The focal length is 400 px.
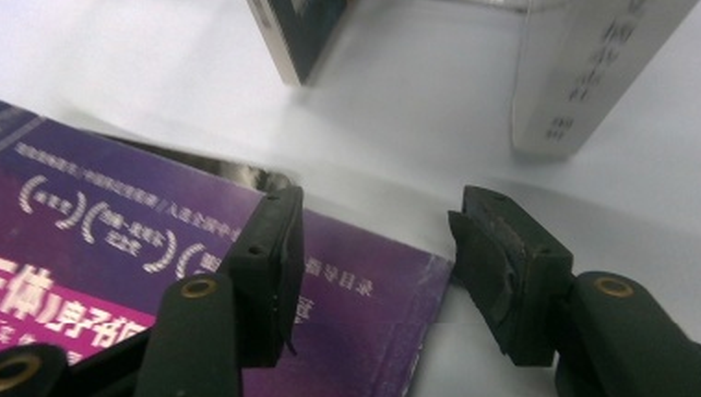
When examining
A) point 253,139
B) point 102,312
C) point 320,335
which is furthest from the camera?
point 253,139

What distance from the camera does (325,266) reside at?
102mm

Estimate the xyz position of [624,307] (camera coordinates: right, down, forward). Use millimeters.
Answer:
(42, 16, 61)

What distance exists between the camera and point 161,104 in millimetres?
165

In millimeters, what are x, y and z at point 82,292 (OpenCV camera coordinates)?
(-90, 31, 133)

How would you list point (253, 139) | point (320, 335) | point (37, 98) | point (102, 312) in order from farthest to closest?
point (37, 98) → point (253, 139) → point (102, 312) → point (320, 335)

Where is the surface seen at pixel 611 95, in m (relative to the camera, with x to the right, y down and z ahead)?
(0.059, -0.023, 0.090)

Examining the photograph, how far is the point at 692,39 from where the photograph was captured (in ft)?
0.39

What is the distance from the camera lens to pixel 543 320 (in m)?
0.07

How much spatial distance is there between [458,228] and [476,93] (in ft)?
0.19

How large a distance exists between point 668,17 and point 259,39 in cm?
13.7

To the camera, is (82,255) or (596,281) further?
(82,255)

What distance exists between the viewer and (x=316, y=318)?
3.93 inches

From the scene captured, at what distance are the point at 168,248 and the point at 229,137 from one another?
0.152ft

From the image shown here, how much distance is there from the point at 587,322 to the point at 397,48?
0.11 metres

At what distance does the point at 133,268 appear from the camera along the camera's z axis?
0.13 m

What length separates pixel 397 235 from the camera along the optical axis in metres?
0.12

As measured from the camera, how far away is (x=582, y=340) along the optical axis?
62mm

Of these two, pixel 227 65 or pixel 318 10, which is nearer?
pixel 318 10

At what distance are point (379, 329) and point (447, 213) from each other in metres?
0.04

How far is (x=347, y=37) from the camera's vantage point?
0.15 m

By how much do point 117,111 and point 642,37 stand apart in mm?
182

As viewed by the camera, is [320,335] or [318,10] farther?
[318,10]
